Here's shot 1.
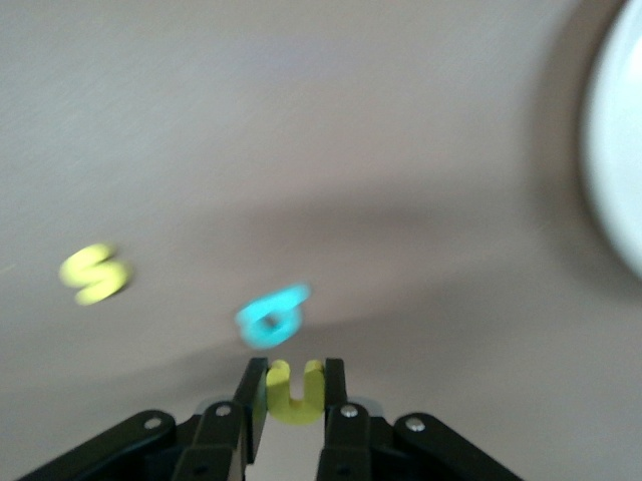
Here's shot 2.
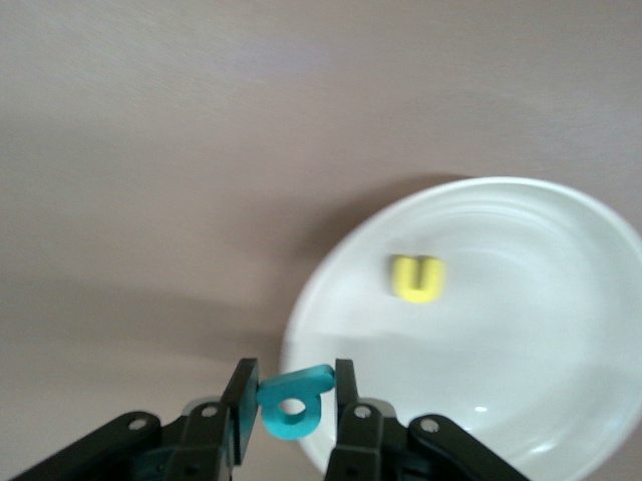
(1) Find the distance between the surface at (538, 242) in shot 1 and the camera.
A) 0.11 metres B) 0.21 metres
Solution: B
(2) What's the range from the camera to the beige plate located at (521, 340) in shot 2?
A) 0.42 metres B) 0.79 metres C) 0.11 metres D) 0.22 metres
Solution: D
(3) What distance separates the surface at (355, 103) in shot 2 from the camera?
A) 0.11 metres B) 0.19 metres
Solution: B
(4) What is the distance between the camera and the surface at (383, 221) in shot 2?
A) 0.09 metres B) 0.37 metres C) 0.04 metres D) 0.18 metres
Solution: D
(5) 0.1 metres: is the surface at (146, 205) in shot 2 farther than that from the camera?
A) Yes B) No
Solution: A
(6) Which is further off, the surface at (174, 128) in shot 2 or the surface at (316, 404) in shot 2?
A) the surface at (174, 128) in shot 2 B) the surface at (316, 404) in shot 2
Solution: A
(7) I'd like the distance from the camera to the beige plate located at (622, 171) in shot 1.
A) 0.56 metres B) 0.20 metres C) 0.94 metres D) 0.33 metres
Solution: B
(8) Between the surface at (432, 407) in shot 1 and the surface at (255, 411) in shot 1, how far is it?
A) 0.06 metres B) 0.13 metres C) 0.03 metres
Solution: B
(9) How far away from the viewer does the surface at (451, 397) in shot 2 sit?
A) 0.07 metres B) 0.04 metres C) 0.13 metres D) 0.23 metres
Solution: D
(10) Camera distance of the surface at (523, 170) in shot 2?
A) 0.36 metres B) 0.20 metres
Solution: B
